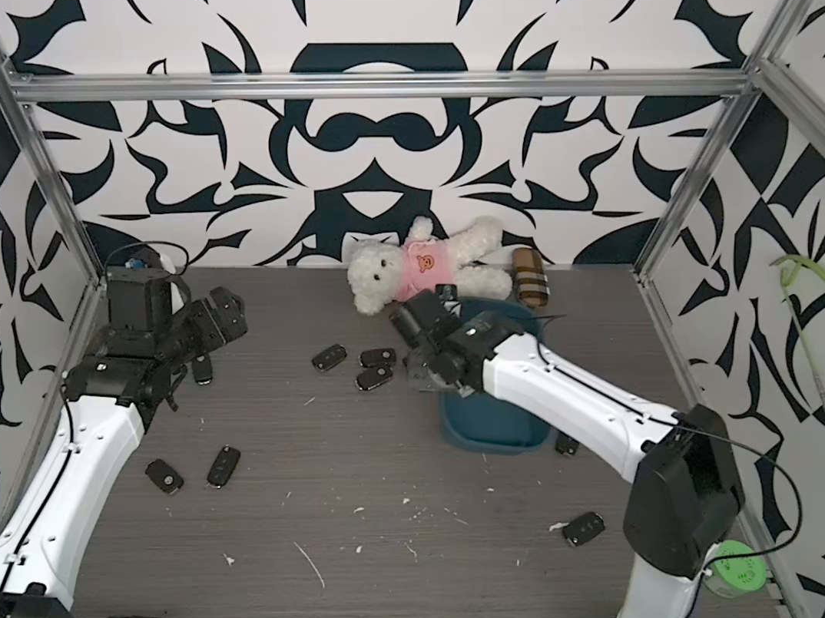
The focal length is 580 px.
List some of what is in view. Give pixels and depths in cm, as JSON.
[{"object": "black key fob edge", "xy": [369, 358], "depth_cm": 106.5}, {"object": "aluminium frame post", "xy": [53, 176], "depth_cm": 105.6}, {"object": "brown plaid cylinder toy", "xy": [532, 284], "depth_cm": 116.4}, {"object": "black key fob near base", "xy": [580, 533], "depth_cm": 86.6}, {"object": "black key fob tilted", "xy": [327, 358], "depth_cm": 106.2}]
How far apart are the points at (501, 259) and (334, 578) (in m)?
0.735
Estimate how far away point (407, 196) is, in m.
1.135
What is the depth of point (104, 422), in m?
0.513
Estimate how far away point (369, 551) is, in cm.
86.5
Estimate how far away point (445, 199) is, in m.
1.138
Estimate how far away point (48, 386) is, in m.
1.105
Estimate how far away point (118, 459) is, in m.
0.521
